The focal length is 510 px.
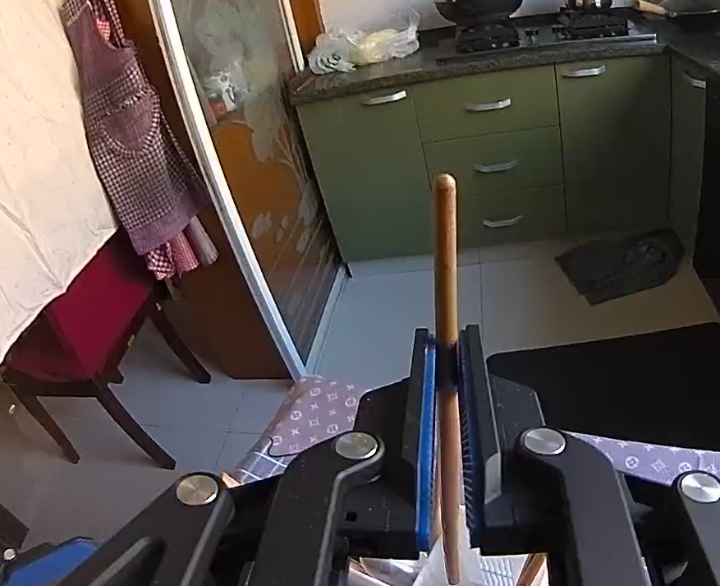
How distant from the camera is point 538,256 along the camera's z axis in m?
1.868

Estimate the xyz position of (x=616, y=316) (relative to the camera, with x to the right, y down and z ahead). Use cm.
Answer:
(82.9, 9.3, 150.0)

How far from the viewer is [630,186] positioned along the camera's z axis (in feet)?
5.230

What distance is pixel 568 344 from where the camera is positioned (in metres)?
1.471

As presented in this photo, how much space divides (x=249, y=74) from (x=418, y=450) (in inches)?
60.01

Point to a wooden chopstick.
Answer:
[445, 307]

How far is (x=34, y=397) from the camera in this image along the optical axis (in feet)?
4.663

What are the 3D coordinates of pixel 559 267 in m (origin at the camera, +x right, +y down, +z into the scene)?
(0.737, -0.085, 1.777)

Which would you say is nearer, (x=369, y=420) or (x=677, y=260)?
(x=369, y=420)

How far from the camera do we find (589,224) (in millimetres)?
1731

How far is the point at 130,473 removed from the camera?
1489mm

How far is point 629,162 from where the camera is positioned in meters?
1.533

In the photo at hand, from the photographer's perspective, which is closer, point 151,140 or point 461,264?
point 151,140

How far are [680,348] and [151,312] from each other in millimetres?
1658

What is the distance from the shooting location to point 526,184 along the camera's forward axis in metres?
1.668

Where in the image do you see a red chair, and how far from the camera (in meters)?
(90, 332), 1.260 meters

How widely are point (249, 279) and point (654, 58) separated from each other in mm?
1406

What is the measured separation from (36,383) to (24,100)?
83.0cm

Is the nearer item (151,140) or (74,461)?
(151,140)
